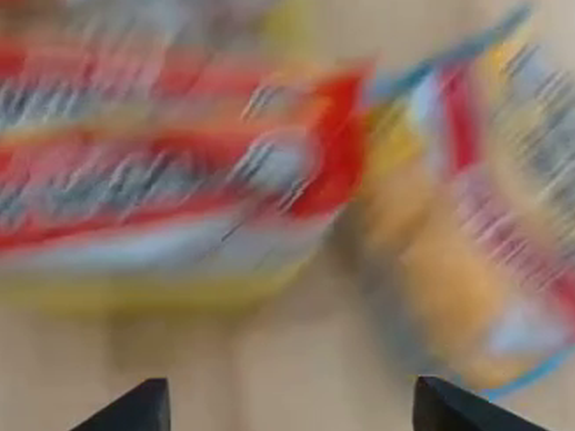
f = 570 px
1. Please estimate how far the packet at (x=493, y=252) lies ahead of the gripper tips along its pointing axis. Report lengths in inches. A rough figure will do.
4
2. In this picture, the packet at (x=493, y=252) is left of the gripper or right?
right
